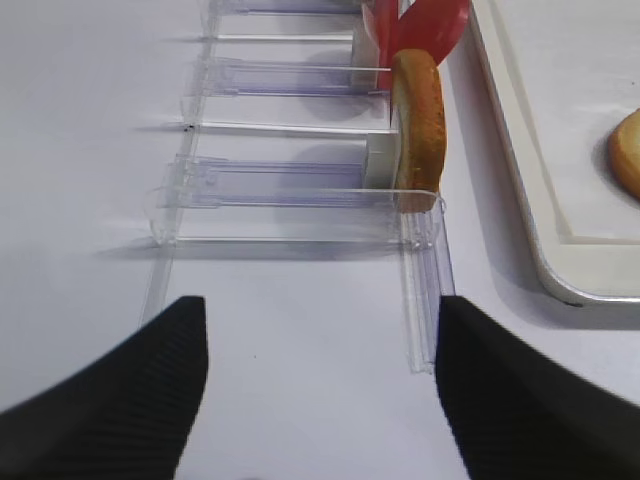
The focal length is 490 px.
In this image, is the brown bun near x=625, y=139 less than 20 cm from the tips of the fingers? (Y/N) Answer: N
